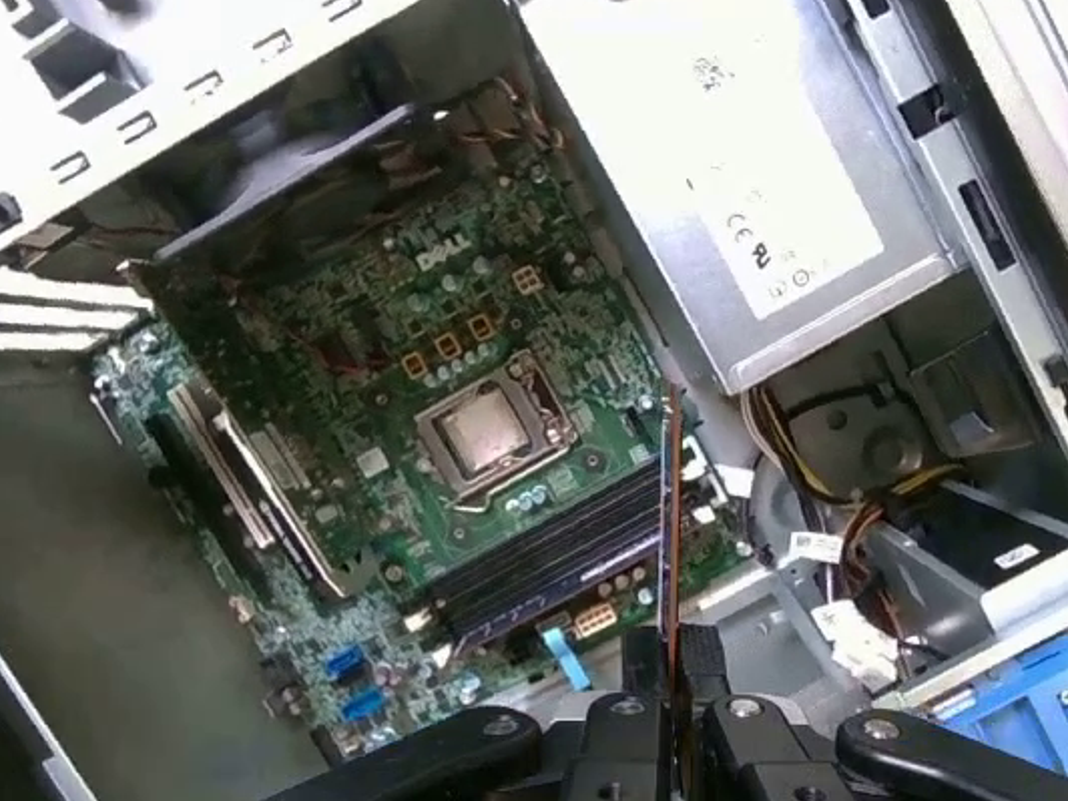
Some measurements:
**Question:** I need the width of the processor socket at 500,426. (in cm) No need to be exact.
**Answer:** 7 cm

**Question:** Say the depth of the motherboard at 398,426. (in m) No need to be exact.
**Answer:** Looks like 0.39 m.

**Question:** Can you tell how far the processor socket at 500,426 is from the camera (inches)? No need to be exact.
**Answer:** Estimated at 15 in.

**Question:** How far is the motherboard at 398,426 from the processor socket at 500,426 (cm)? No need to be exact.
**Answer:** Around 5 cm, point to point.

